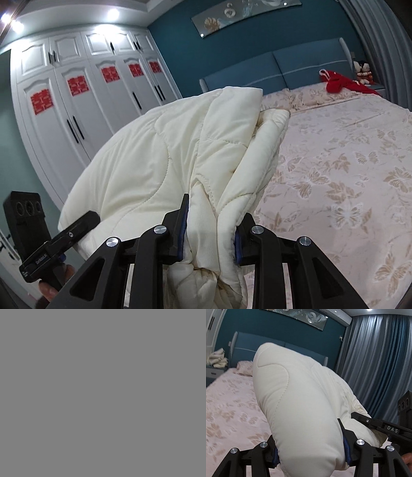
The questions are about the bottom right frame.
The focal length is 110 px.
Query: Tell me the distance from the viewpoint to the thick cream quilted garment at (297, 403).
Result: Roughly 0.083 m.
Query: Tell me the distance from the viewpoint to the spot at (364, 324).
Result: Roughly 1.739 m.
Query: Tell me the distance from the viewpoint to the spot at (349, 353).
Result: Roughly 2.151 m.
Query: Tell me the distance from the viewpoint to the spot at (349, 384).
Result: Roughly 2.109 m.
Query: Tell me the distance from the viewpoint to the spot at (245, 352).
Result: Roughly 1.444 m.
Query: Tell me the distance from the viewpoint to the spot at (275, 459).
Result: Roughly 0.066 m.
